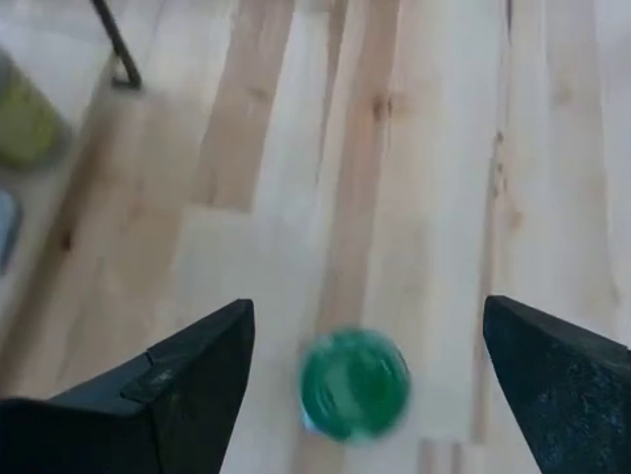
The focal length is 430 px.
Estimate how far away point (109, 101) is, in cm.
31.5
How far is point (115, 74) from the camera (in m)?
0.321
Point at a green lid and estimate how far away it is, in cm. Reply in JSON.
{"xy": [353, 385], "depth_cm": 16.4}
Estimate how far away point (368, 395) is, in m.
0.163
